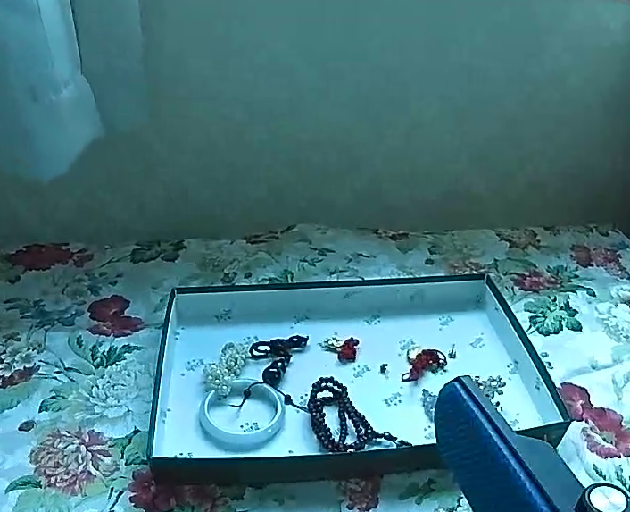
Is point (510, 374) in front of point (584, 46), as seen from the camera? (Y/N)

Y

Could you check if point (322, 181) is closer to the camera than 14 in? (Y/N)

N

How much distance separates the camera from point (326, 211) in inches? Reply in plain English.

About 31.4 in.

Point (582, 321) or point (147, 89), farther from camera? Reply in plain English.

My answer is point (147, 89).

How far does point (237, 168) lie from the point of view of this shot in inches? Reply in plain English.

About 29.2 in from the camera.

